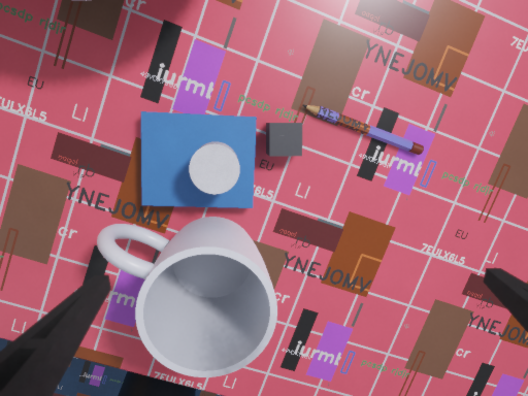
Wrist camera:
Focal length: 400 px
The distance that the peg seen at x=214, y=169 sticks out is 31mm.
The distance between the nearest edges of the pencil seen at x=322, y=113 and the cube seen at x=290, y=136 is 12mm.
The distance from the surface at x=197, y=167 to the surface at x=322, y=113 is 103mm.
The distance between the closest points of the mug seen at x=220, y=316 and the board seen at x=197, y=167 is 9mm.
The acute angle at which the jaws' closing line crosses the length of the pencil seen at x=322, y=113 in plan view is 21°.
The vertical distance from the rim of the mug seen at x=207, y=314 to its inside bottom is 88mm.
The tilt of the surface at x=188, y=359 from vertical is 0°.
